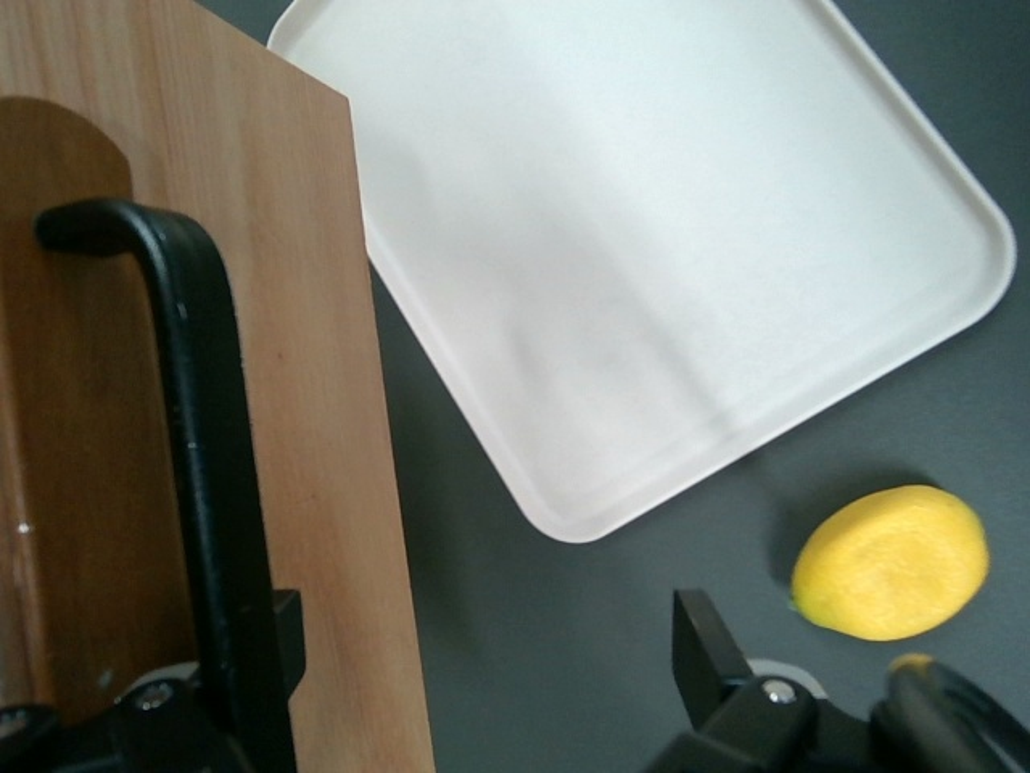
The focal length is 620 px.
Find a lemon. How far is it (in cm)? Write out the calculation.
Location: (898, 559)
Opposite edges: (871, 495), (906, 636)
Size in pixels = √((906 - 871)² + (636 - 495)²) = 145 px
Physical size ≈ 6.1 cm
Depth = focal length × physical size / size in pixels = 620 × 6.1 / 145 = 26.1 cm
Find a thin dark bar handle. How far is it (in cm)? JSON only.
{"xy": [177, 253], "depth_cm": 10.5}
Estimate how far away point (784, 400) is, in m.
0.310
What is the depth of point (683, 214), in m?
0.320
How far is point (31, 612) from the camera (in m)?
0.107
